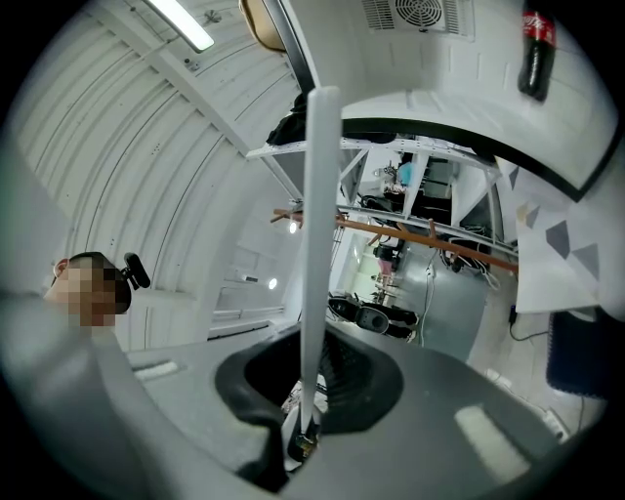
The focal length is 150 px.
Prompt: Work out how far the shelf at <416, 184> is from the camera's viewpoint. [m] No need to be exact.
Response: 0.7

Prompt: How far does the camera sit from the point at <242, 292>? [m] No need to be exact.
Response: 4.5

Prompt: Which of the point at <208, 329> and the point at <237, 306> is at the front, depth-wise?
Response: point at <208, 329>

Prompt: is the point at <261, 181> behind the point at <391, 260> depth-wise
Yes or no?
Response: No.

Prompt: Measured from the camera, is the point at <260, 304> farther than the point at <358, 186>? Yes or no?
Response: Yes.

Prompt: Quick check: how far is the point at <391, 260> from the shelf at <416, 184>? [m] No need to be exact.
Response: 5.1

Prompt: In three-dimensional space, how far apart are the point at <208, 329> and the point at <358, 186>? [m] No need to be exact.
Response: 2.3

